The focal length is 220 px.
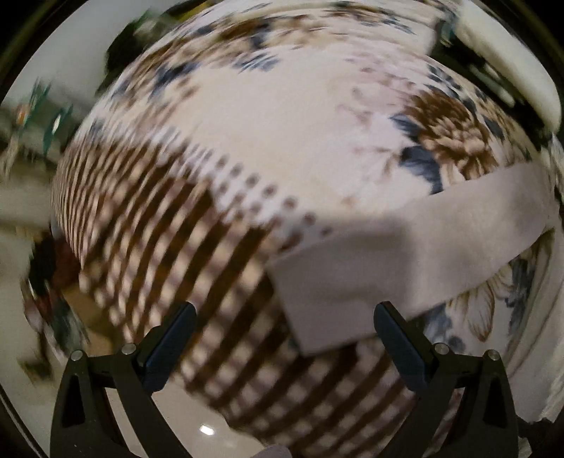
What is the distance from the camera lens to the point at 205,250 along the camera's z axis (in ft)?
0.559

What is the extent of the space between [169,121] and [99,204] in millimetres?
138

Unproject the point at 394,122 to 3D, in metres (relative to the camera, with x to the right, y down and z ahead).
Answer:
(0.109, -0.114, 0.167)

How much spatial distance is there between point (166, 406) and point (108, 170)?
29.7 cm

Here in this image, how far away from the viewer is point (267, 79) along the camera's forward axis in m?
0.195

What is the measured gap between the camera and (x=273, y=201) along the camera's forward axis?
16.7cm

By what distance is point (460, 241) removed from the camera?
0.448ft

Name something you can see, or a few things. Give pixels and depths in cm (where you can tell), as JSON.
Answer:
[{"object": "small white garment", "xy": [364, 270], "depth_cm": 14.9}, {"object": "white table", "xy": [169, 423]}]

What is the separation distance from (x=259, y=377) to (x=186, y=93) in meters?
0.322

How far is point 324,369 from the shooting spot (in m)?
0.142

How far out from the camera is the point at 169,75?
22.8cm

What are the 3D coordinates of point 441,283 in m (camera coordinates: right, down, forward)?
(0.123, 0.034, 0.133)

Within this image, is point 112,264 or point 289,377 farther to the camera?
point 112,264

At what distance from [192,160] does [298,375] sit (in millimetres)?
211

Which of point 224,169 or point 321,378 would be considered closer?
point 321,378

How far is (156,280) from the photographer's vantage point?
0.173 metres

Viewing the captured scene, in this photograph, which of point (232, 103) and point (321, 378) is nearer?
point (321, 378)

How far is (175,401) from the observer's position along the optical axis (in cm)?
15.4
